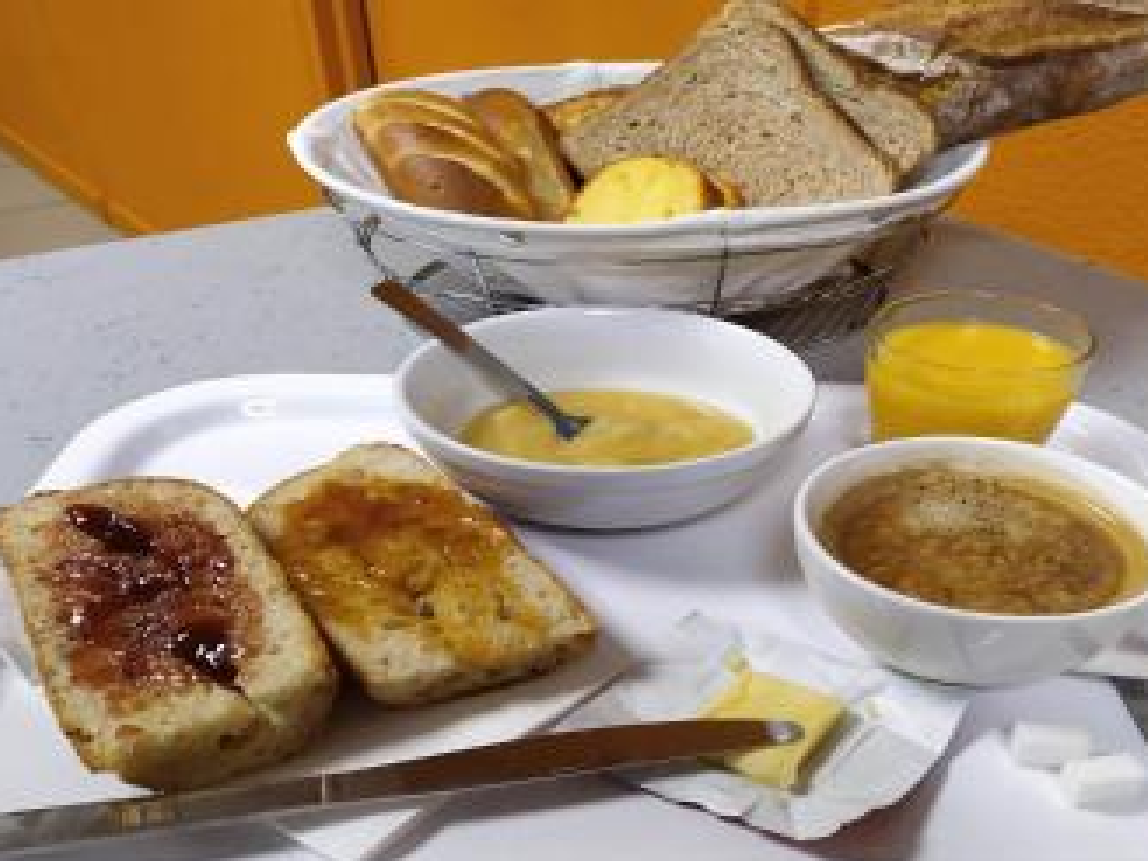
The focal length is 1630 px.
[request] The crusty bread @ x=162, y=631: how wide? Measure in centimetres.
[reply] I'd say 6.5 cm.
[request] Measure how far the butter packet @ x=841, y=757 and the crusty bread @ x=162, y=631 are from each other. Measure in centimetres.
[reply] About 16.3 cm.
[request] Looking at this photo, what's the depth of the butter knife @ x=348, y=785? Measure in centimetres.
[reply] Approximately 35.8 cm.
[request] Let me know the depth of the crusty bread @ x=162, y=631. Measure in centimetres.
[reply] Looks like 38.8 cm.
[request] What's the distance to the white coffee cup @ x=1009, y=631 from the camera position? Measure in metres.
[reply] Close to 0.372 m.
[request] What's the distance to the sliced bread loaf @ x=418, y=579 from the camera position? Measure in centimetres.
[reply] Its depth is about 41.6 cm.
